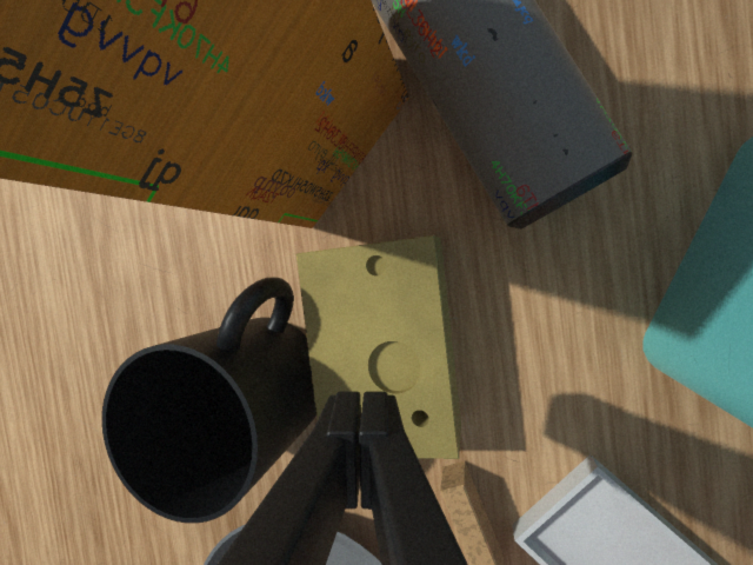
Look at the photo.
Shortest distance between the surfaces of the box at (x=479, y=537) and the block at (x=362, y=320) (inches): 0.8 inches
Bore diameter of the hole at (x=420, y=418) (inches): 0.3 inches
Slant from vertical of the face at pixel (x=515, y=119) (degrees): 74 degrees
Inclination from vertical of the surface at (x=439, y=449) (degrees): 90 degrees
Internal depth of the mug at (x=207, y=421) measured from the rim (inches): 2.9 inches
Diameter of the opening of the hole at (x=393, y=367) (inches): 1.0 inches
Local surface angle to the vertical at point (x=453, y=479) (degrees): 0 degrees
